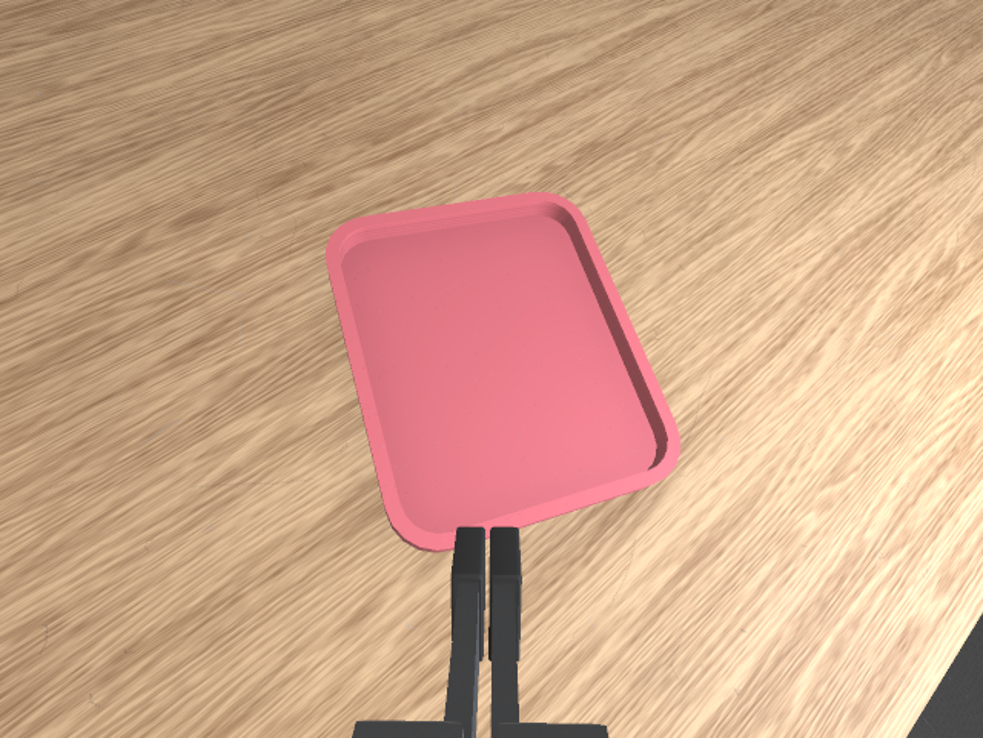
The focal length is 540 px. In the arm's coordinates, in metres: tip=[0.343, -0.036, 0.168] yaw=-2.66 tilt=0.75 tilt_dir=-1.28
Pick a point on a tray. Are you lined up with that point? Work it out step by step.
Tray: pixel (495, 366)
Spot straight below the gripper: (439, 581)
Gap right in the image ≈ 0.024 m
Gap up in the image ≈ 0.106 m
Image right, in the arm's axes = (cos(yaw), sin(yaw)) = (cos(-2.66), sin(-2.66)) = (-0.886, -0.463)
Image up, in the arm's axes = (-sin(yaw), cos(yaw)) = (0.463, -0.886)
Move = gap right × image right + gap up × image up = 0.024 × (-0.886, -0.463) + 0.106 × (0.463, -0.886) = (0.028, -0.105) m
Goal = tip + move = (0.343, -0.036) + (0.028, -0.105) = (0.371, -0.141) m
Length of the move = √(0.028² + (-0.105)²) = 0.109 m
Lined up (within 0.02 m)? 0.109 ≥ 0.02, so no
